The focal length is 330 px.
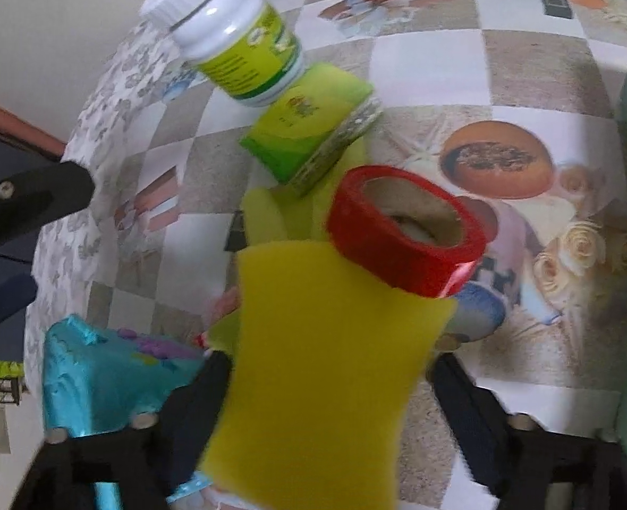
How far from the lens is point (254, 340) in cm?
9.8

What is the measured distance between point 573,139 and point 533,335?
9.0 centimetres

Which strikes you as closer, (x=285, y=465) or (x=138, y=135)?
(x=285, y=465)

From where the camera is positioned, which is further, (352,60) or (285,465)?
(352,60)

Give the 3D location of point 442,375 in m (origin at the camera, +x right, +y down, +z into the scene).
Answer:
(0.041, 0.038, 0.093)

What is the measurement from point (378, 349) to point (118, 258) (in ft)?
0.79

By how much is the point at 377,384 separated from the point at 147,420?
6.8 centimetres

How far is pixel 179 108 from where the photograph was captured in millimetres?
251

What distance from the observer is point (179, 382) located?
0.12 m

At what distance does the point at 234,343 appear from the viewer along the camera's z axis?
130mm

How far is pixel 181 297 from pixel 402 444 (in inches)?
5.98

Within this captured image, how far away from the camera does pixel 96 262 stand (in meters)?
0.27

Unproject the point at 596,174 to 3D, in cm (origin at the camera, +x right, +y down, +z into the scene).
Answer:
(12.2, -3.7, 9.9)

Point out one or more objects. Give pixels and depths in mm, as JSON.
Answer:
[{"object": "red tape roll", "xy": [404, 238], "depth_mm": 91}, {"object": "yellow sponge", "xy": [324, 371], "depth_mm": 93}]

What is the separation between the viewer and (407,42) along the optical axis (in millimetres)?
157

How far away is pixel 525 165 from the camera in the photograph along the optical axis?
116 mm

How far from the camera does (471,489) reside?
9.7 centimetres

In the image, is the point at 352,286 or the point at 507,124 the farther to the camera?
the point at 507,124
